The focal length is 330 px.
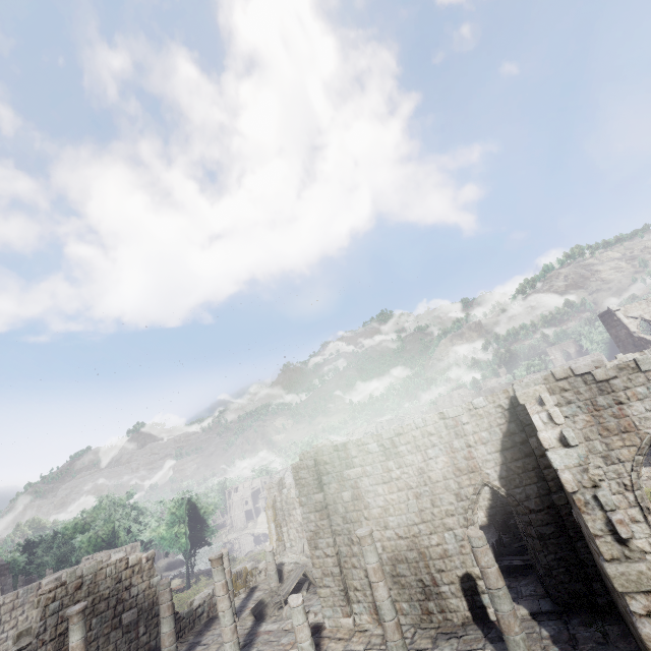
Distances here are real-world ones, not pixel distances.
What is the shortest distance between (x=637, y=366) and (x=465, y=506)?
7.56 metres

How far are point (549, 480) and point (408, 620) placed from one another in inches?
300

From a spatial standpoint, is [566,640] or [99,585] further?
[99,585]

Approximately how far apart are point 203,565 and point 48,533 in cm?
2720

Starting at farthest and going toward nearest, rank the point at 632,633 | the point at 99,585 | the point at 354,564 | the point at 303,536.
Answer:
the point at 303,536 → the point at 99,585 → the point at 354,564 → the point at 632,633

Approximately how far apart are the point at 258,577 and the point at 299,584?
14.1ft

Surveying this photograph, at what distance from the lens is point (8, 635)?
19.6m

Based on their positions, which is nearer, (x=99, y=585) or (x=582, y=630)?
(x=582, y=630)

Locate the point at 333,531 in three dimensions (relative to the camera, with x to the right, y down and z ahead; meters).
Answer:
(0.34, 9.05, 14.30)

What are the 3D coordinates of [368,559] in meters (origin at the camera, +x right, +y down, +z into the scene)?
(1.41, 7.65, 10.62)

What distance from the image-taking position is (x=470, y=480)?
12367 mm

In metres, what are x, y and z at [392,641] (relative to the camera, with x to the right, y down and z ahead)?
(2.01, 9.54, 9.84)

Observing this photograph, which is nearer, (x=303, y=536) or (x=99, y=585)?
(x=99, y=585)

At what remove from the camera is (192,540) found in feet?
110

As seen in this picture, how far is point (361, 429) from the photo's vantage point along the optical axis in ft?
254

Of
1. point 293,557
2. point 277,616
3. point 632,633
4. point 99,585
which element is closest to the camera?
point 632,633

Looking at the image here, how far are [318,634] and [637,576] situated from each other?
40.4 ft

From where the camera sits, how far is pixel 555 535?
1086cm

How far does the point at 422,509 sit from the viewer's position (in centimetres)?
1294

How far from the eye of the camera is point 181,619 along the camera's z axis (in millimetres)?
17062

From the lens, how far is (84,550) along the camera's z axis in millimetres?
32094

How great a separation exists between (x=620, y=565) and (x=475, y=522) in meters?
6.40

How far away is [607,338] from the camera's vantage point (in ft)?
201
